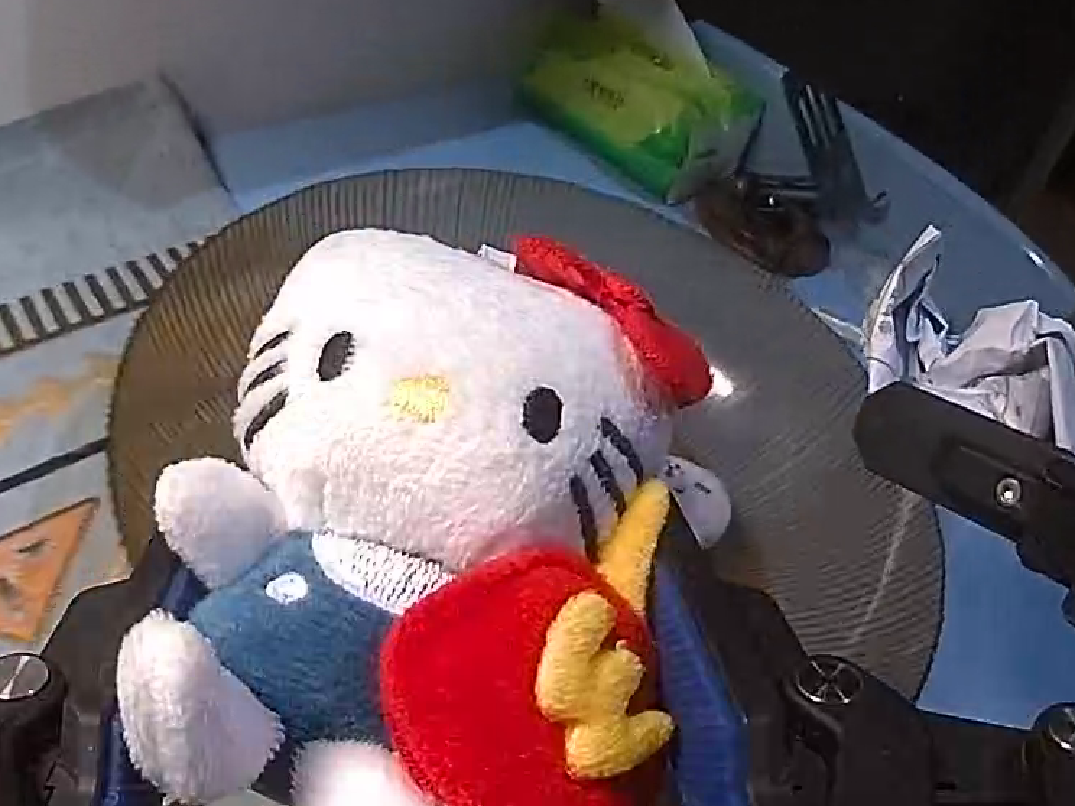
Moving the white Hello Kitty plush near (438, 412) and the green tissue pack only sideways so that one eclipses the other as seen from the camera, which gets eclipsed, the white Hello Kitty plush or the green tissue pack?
the green tissue pack
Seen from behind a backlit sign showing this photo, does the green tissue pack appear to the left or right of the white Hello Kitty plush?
left
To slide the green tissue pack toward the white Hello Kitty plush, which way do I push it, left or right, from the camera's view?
left
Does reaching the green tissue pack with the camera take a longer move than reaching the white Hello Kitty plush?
yes
